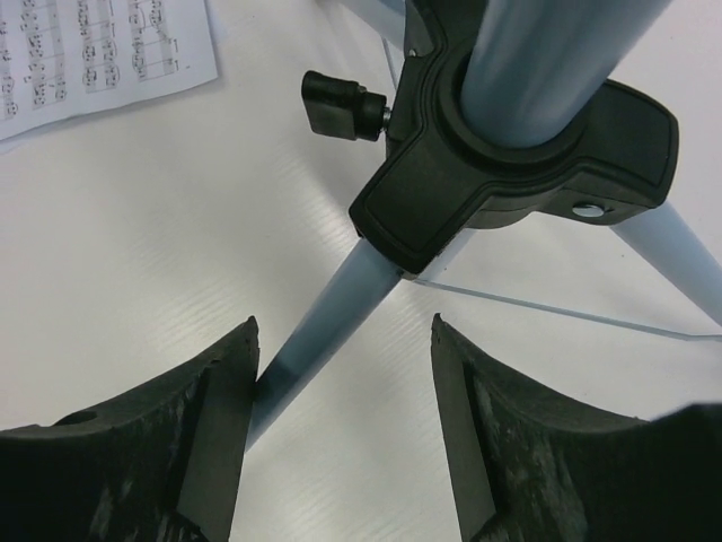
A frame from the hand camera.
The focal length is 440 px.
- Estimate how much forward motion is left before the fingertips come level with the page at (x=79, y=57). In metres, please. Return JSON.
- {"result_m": 0.273}
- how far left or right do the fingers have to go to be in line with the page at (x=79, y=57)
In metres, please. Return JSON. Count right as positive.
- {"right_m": -0.216}
